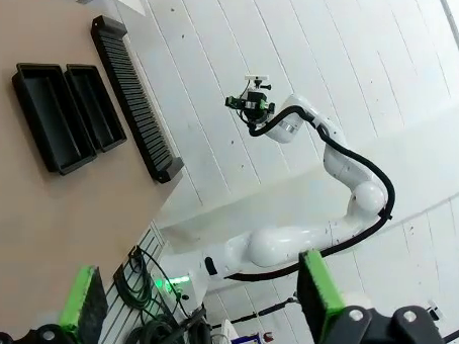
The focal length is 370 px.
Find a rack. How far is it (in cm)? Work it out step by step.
Position in the image: (134, 96)
Edge pixels: (101, 15), (170, 179)
Size in the image = √((170 − 101)² + (179 − 15)²) = 178 px
True size ≈ 48.0 cm
Distance = focal length × true size ÷ size in the image = 370 × 48.0 ÷ 178 = 99.8 cm
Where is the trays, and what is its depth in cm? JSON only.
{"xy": [70, 113], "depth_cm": 63.9}
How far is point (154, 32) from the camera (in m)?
2.142
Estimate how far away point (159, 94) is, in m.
2.208
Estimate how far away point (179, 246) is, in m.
2.269
